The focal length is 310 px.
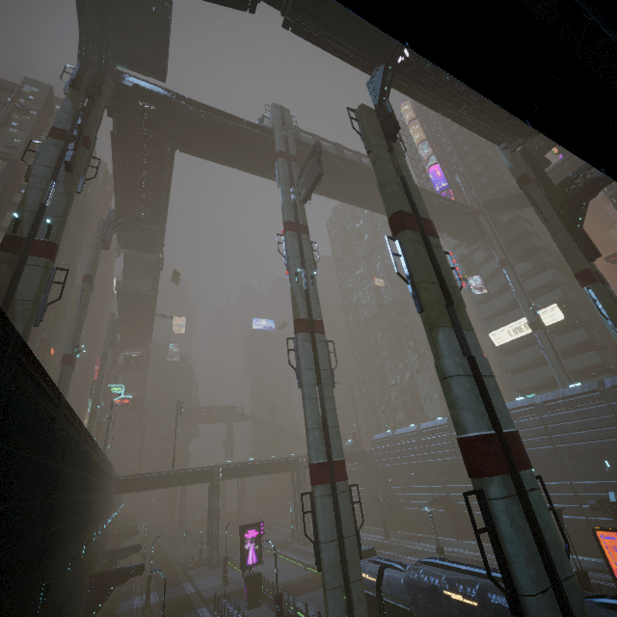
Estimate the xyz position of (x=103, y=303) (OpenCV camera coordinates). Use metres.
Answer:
(-51.80, -1.34, 78.00)

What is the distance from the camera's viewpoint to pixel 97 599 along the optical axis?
2256 cm

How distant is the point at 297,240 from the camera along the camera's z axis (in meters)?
24.9

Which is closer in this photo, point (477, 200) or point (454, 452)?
point (454, 452)

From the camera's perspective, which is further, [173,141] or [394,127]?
[173,141]

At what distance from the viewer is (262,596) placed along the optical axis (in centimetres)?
2781

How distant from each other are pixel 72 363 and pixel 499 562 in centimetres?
3491

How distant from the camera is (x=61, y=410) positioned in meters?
11.0

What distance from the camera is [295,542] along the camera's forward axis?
49438mm

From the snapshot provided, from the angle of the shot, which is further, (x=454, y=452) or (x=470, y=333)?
(x=454, y=452)

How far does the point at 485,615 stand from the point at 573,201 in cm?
2509

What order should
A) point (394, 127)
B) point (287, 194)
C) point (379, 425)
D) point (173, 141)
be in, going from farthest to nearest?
1. point (379, 425)
2. point (173, 141)
3. point (287, 194)
4. point (394, 127)

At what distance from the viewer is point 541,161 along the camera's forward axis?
26.1m

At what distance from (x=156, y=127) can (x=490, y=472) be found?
36.9m

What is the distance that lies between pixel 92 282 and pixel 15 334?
3213 centimetres

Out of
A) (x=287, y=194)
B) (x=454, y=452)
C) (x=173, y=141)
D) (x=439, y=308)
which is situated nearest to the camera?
(x=439, y=308)

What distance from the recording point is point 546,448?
31453mm

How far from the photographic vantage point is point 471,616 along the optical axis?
13133mm

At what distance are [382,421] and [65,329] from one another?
66.1 metres

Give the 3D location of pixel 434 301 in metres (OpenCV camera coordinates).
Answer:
(4.58, -0.26, 11.23)

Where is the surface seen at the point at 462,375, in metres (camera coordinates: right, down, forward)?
(4.98, 2.17, 9.99)

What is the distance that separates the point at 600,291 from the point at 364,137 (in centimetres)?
1740

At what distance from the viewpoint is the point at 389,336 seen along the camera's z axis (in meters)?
75.1
